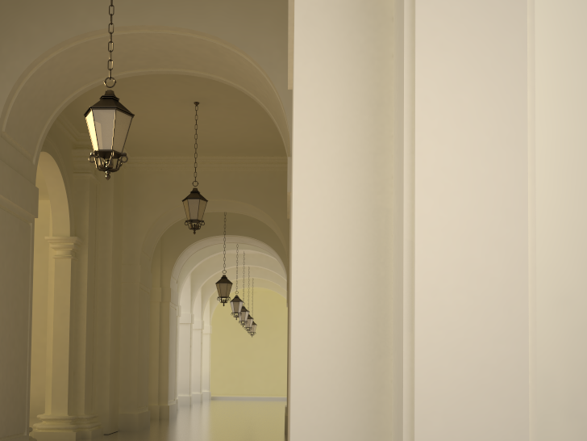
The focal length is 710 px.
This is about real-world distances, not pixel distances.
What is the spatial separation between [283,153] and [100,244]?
15.6 feet

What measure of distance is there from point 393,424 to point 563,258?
2.34 meters

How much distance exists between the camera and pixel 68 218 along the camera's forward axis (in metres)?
14.9

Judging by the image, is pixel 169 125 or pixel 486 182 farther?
pixel 169 125

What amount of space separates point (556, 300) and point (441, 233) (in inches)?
86.0

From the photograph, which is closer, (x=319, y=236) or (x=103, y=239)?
(x=319, y=236)

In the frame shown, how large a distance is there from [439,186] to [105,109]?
433 cm

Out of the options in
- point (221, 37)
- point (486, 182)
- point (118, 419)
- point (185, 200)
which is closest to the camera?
point (486, 182)

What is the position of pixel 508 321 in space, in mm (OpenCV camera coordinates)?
(1046, 489, 3457)

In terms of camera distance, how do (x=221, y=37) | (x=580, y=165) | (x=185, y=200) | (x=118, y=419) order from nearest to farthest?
(x=580, y=165)
(x=221, y=37)
(x=185, y=200)
(x=118, y=419)

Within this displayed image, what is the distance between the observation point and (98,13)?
909 cm

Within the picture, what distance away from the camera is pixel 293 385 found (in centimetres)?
376

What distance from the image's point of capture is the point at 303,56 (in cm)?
416

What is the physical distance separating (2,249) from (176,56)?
343 centimetres

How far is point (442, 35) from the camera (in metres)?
3.76

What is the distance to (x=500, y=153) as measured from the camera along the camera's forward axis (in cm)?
363

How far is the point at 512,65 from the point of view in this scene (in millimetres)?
3728

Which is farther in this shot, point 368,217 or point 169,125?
point 169,125

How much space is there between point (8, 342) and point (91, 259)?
269 inches

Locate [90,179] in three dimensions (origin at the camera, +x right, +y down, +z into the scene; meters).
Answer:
(-4.46, -0.88, 15.70)

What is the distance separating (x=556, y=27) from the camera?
5725 millimetres

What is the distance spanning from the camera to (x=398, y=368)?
11.7 ft

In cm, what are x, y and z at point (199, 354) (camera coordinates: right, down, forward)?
(-455, 641, 3359)
